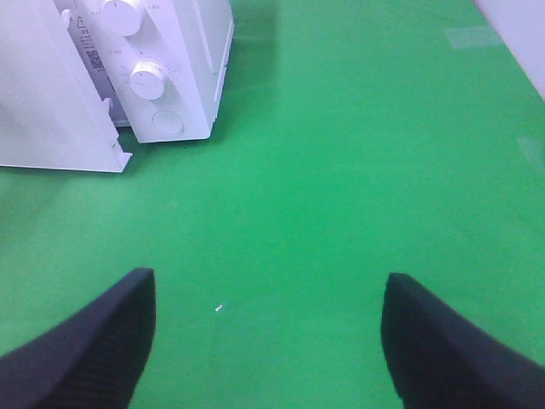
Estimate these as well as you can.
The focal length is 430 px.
Q: How much farther into the scene does the green cloth at [341, 169] lie than the spot at pixel [469, 374], in centimeters? Round it.
A: 42
Q: For this image, is the camera closer to the spot at pixel [496, 371] or not, when compared with the spot at pixel [195, 234]? Reply YES or NO.
A: YES
Q: Relative to the camera, is the spot at pixel [227, 265] nearer than the spot at pixel [484, 109]? Reply YES or NO.
A: YES
Q: depth of the spot at pixel [148, 47]
Use centimeters. Round it.
A: 43
Q: From the camera, how far is the spot at pixel [51, 171], in centimeters? Round it.
A: 54
Q: Determine the distance from the green cloth at [341, 169] to the spot at pixel [469, 374]. Use centimeters. Round it.
A: 42
